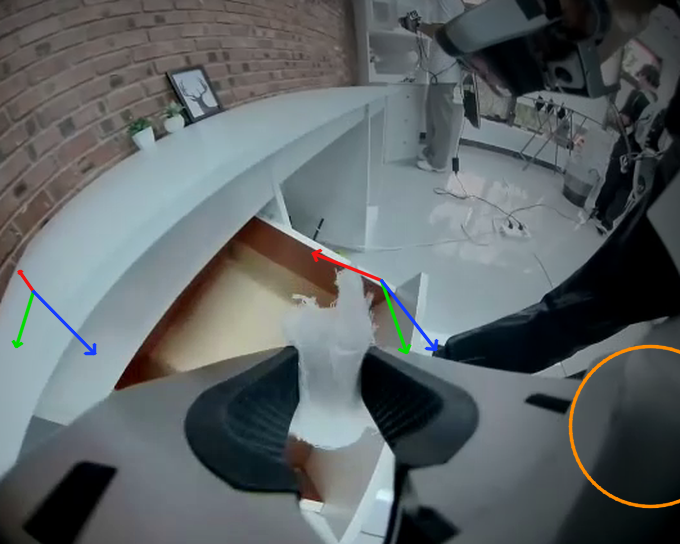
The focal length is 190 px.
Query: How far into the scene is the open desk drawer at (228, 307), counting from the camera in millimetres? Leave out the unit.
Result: 284
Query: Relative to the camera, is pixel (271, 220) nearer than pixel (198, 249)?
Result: nope
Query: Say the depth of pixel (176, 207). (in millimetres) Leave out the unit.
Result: 79
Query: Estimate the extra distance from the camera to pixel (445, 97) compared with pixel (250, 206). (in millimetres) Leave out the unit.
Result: 898
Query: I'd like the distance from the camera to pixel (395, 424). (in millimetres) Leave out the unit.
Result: 84
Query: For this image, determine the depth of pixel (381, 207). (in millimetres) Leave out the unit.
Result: 1260
